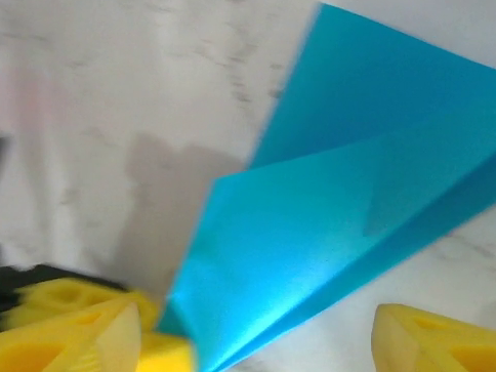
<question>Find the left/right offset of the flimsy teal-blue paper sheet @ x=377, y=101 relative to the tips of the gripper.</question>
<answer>Right by 0.037 m.</answer>
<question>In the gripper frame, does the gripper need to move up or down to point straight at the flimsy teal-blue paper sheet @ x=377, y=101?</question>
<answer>Up.</answer>
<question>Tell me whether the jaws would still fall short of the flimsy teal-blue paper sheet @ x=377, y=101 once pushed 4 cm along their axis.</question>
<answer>Yes.</answer>
